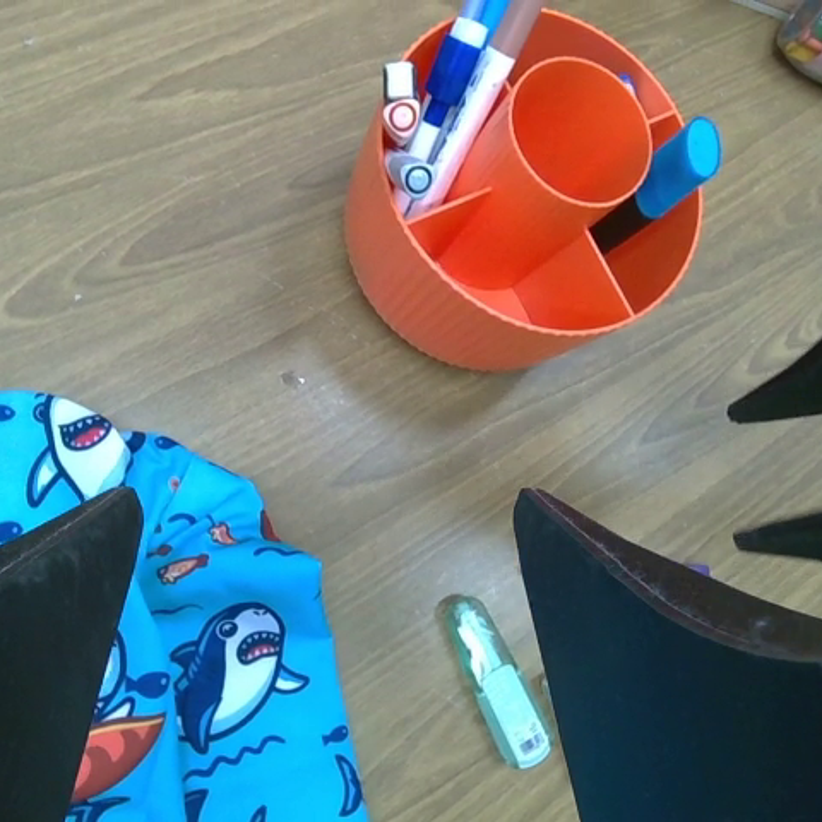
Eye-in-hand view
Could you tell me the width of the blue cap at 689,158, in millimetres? ~20 millimetres
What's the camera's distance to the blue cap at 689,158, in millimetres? ~248 millimetres
